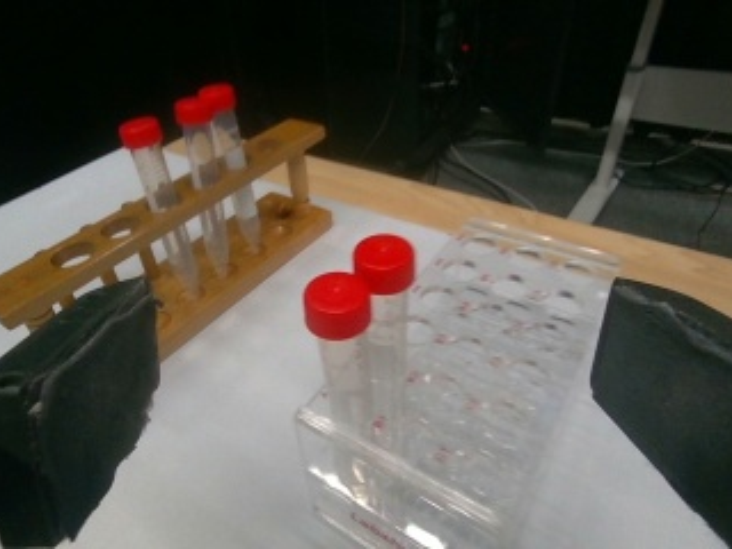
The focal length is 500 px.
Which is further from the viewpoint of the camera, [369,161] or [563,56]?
[369,161]

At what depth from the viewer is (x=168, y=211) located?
0.272 metres

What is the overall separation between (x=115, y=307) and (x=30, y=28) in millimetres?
1242

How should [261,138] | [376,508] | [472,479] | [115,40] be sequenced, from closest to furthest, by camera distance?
[472,479] → [376,508] → [261,138] → [115,40]

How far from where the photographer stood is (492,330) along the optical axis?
0.717 feet

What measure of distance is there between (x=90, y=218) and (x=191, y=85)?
1165 mm

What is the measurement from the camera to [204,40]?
1.444 meters

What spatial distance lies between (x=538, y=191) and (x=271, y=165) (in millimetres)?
1514

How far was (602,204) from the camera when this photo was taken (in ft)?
5.098

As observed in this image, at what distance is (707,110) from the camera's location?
1.405 metres

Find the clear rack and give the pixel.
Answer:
[479,378]

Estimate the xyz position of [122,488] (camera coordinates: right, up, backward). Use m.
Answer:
(-0.119, -0.105, -0.233)

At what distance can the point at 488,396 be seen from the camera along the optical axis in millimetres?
191

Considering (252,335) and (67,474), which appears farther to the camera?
(252,335)

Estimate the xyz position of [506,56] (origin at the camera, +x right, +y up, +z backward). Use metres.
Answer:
(0.488, 0.766, -1.780)

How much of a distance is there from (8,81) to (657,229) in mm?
1679

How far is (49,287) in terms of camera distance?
0.221 m

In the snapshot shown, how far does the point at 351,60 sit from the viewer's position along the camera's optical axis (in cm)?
145.9
